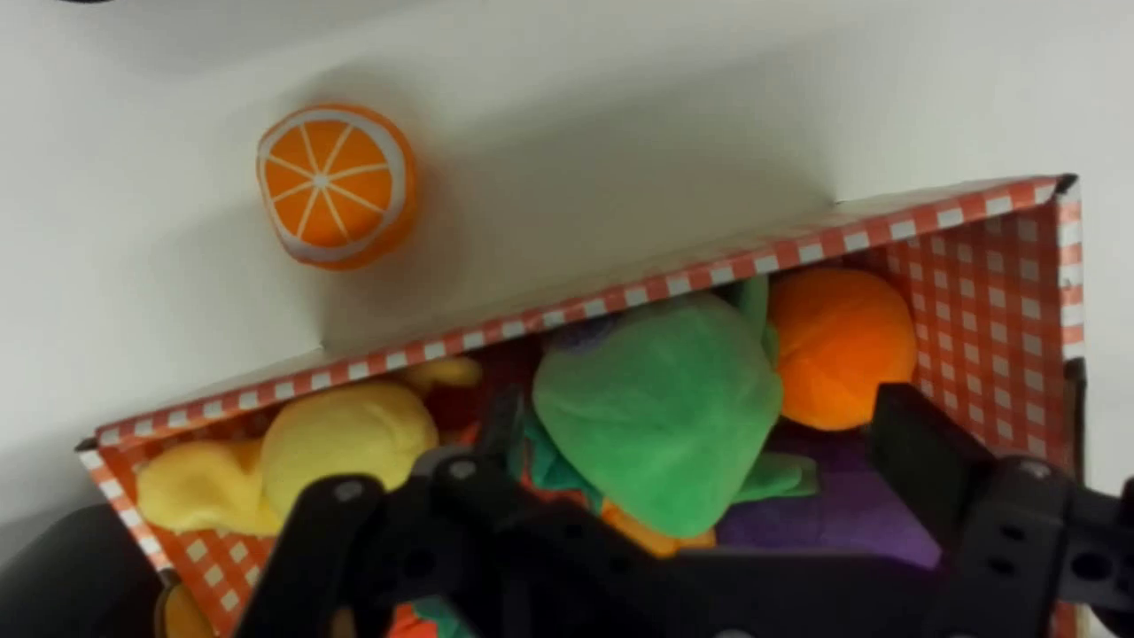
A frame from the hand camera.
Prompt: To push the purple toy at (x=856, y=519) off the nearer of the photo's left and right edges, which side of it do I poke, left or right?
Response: left

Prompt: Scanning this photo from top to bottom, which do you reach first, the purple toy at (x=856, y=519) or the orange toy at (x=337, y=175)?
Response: the orange toy

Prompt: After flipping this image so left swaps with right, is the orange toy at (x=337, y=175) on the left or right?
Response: right

